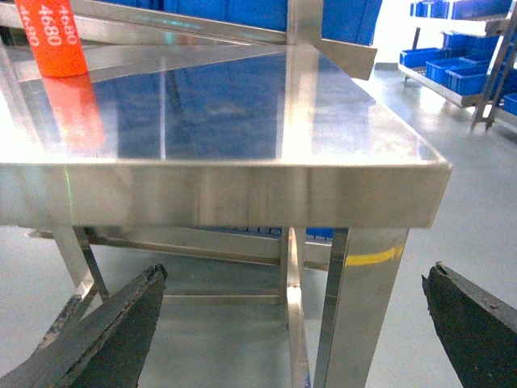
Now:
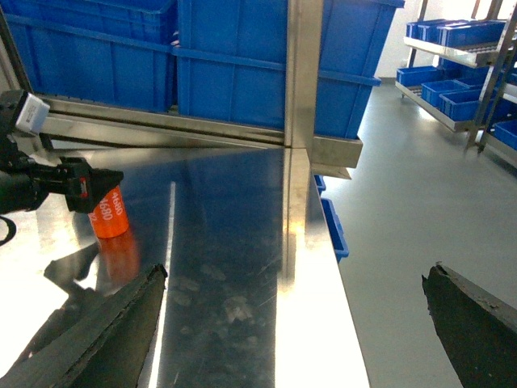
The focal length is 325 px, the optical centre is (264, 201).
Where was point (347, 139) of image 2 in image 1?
[359, 44]
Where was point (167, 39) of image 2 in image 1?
out of view
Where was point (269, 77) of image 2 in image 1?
out of view
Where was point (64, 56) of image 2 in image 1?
out of view
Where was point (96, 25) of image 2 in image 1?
out of view
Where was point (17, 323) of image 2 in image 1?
out of view
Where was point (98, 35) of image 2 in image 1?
out of view
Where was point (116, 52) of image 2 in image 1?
out of view
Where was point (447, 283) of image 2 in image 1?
on the gripper
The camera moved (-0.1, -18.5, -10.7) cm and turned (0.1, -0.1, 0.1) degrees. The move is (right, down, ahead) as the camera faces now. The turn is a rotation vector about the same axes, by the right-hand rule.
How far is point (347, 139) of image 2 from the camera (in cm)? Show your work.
In image 1: (359, 44)
Lens distortion: small
With the camera's turn undone = (359, 44) rotated by (-0.1, 0.1, -0.1) degrees = (359, 44)
Disparity in y = 44 - 139 = -95 px
Pixels from centre = 44 - 201 = -157 px
Depth = (focal length * move down - pixels from centre * move ahead) / disparity = (325 * (-18.5) - (-157) * (-10.7)) / (-95) = (-6012.5 - 1679.9) / (-95) = -7692.4 / (-95) = 81.0 cm
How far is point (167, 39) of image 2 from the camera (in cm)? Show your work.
In image 1: out of view, so can't triangulate
Depth ≈ 77.5 cm
